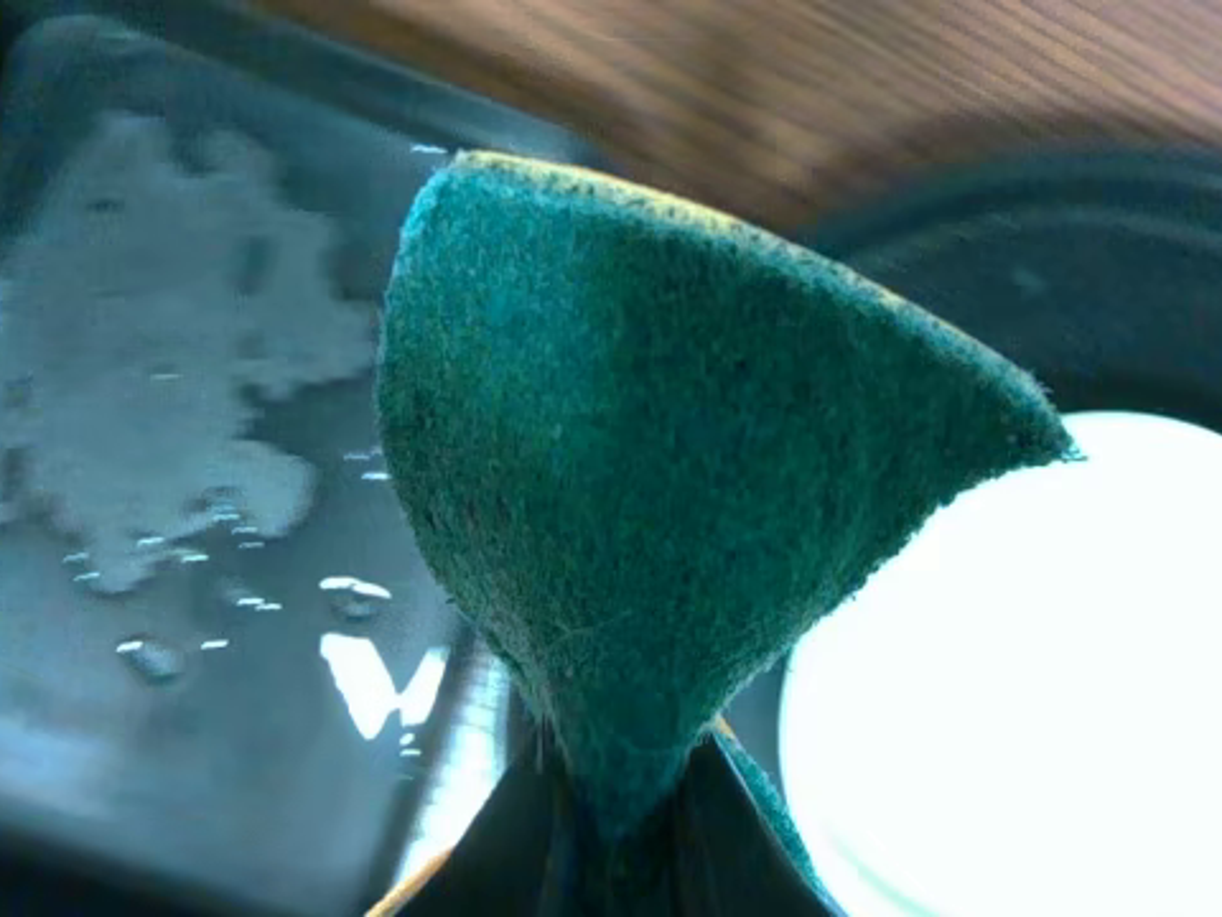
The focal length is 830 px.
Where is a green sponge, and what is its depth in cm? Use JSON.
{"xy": [665, 485], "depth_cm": 7.0}
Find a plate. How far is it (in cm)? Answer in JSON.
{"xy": [1073, 666], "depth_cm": 27.3}
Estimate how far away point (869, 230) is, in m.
0.249
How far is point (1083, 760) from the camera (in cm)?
27.7
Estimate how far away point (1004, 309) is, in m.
0.258
